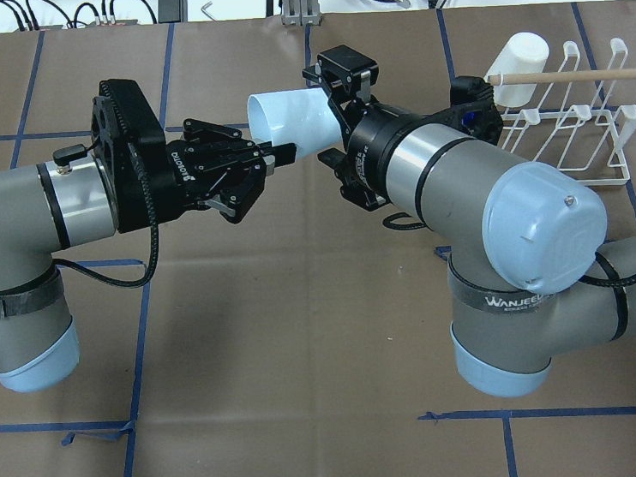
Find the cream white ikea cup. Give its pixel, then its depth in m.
(525, 52), 0.817 m
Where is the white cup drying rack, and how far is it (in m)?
(613, 138), 0.923 m
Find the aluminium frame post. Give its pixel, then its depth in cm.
(301, 8), 103.6 cm
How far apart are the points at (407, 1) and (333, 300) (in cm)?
67.5
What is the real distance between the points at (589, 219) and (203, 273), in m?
0.603
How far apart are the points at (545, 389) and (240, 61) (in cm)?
71.9
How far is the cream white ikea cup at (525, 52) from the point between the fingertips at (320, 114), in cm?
37.2
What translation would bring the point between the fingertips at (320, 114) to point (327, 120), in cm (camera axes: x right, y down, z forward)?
0.7, 1.0, -1.7
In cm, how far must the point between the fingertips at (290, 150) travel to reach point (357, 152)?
11.1
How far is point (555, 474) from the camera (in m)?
0.742
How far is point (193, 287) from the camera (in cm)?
87.4
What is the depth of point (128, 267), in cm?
89.2
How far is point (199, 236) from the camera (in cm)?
90.7
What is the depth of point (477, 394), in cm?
79.1
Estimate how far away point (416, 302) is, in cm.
84.3
